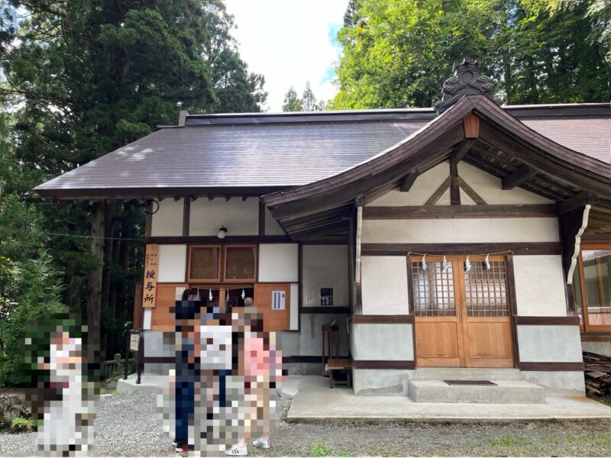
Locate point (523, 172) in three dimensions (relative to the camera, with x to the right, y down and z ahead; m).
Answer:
(3.28, -0.86, 5.66)

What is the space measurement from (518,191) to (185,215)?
6402mm

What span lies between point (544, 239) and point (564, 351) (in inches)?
68.6

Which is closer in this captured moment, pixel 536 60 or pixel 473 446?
pixel 473 446

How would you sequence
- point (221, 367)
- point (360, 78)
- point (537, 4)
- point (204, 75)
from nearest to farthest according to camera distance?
point (221, 367)
point (204, 75)
point (537, 4)
point (360, 78)

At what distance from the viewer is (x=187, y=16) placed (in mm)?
13961

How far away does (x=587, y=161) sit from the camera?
5164 mm

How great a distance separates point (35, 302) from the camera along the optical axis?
7168mm

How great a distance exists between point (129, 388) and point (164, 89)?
35.8 feet

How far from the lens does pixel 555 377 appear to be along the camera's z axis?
5.71 meters

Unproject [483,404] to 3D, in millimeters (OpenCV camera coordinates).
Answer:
(2439, 2418, 5168)

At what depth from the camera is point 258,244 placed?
7.94 meters

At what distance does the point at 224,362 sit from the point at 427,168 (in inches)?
174

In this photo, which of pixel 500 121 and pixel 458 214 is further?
pixel 458 214

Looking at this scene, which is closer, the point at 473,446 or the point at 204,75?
the point at 473,446

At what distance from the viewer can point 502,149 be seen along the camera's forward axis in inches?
213

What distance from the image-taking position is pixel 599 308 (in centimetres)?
770

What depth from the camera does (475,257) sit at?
617 centimetres

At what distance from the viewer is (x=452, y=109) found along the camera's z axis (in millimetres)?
5277

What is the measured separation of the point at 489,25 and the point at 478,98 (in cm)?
1621

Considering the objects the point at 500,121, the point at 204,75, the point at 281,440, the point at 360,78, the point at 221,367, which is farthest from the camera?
the point at 360,78

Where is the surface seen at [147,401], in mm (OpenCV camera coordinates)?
(-2644, 2873, 6277)

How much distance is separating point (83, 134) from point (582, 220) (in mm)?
13272
